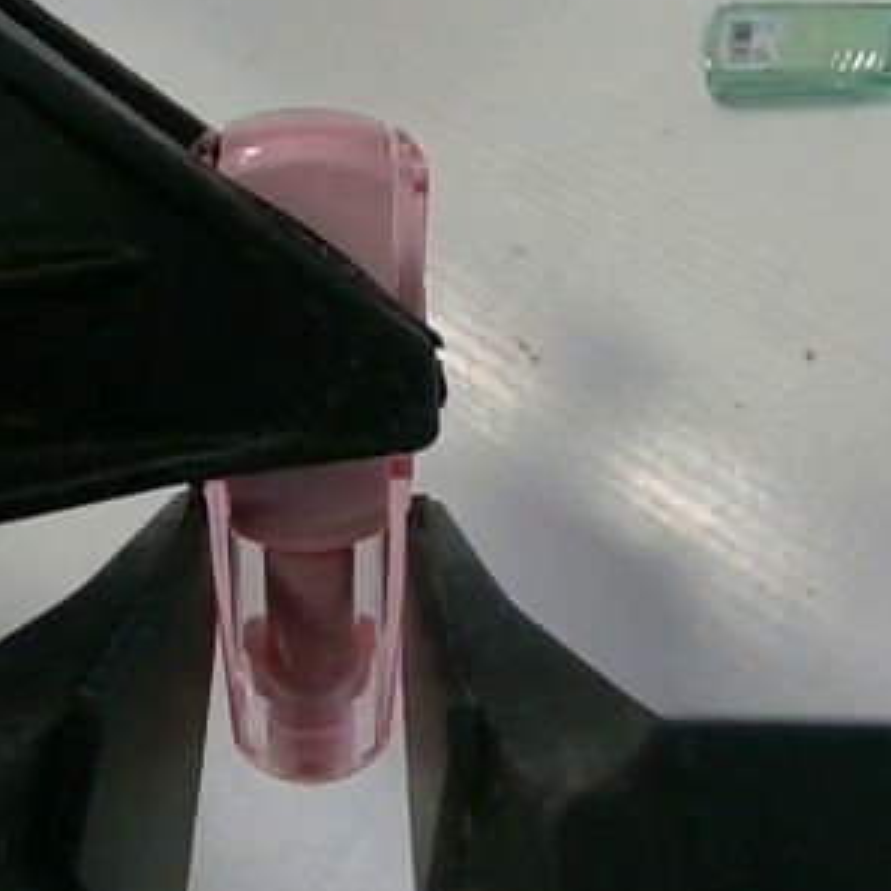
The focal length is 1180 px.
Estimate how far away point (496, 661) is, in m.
0.091
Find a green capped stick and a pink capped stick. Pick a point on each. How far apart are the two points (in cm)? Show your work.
Green capped stick: pixel (868, 52), depth ~ 31.8 cm
Pink capped stick: pixel (325, 637), depth ~ 14.8 cm
Difference in the image plane ~ 18.8 cm
Depth difference = 31.8 - 14.8 = 17.0 cm
Distance = sqrt(difference in the image plane**2 + depth difference**2) = sqrt(18.8**2 + 17.0**2) = 25.3 cm
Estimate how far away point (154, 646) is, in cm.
9.9
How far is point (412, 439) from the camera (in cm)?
13.0
